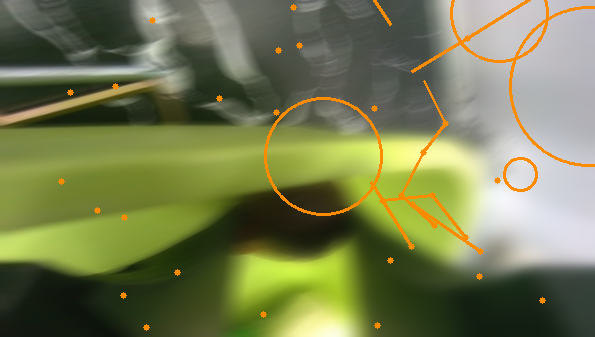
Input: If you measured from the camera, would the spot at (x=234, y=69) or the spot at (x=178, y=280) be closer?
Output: The spot at (x=178, y=280), it seems.
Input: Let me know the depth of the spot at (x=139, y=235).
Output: About 13.0 cm from the camera.
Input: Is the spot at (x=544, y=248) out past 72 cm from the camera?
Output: No.
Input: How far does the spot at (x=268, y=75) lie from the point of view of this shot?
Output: Around 13.5 cm.
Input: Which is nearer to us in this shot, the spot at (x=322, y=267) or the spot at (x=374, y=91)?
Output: The nearer one is the spot at (x=374, y=91).
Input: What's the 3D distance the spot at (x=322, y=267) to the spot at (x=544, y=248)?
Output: Looks like 40.7 cm.
